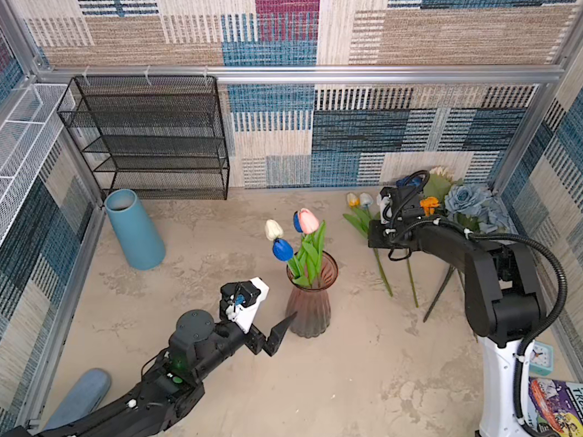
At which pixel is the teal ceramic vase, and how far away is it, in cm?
(133, 229), 92.0 cm
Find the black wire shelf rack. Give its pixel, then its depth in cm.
(151, 136), 112.5 cm
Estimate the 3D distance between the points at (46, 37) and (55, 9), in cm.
7.3
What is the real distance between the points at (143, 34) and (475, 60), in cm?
76.2
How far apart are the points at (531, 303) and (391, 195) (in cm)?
38.2
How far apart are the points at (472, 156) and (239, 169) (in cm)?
68.0
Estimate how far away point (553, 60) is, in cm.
98.3
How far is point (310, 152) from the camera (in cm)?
119.3
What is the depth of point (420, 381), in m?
0.878
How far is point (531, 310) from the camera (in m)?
0.599
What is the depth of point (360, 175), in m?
1.260
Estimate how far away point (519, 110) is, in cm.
110.1
